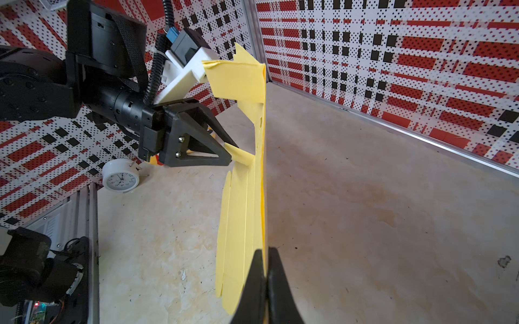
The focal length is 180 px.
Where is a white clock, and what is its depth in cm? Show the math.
Pixel: (119, 171)
Opposite edges: (120, 158), (120, 191)
Apparent size = 191 - 158 = 33 px
True size ~ 9.7 cm
Distance = focal length * true size / apparent size = 180 * 9.7 / 33 = 52.9 cm
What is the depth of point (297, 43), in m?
0.598
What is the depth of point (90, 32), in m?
0.195
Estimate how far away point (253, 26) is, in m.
0.681
